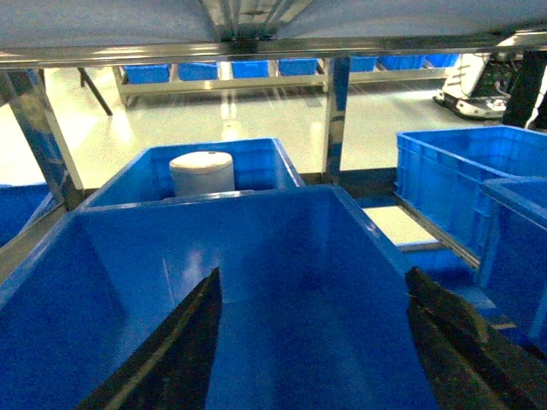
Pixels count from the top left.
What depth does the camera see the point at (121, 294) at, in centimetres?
Approx. 48.0 centimetres.

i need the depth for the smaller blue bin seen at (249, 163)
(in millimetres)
Approx. 862 millimetres.

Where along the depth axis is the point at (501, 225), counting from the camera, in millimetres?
Approx. 461 millimetres.

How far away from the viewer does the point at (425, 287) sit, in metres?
Approx. 0.090 metres.

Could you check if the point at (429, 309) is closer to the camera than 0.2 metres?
Yes.

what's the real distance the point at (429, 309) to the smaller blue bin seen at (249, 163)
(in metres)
Approx. 0.798 metres.

